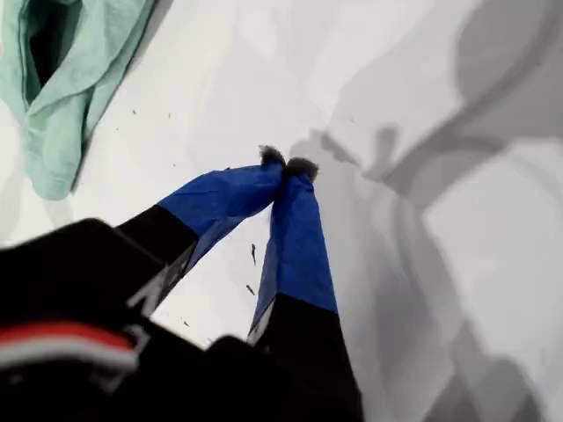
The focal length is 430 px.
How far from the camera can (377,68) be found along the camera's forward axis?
0.142m

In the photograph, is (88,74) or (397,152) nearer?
(397,152)

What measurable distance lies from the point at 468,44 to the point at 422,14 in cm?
1.7

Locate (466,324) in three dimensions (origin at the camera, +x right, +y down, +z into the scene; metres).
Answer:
(0.064, 0.039, 0.149)

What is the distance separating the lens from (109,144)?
0.792 feet

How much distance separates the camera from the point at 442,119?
0.443 ft

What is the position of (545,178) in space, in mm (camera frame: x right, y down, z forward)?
(76, -9, 123)

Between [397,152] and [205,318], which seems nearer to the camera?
[397,152]

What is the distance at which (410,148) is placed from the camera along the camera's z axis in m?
0.143

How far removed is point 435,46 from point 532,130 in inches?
1.46

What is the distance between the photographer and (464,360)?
153mm

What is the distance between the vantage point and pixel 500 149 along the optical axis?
0.421 ft

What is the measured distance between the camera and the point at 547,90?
11.8cm

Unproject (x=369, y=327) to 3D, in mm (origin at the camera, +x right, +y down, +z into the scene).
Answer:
(36, 46, 173)

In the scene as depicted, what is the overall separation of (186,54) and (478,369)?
170mm

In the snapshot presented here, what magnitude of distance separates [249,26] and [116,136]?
10.8 cm

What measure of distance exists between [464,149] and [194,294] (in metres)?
0.155

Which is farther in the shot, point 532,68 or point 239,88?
point 239,88

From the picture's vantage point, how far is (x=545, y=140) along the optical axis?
0.397 ft

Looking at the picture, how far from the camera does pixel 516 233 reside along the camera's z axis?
0.433 ft

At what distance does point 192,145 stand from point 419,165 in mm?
106
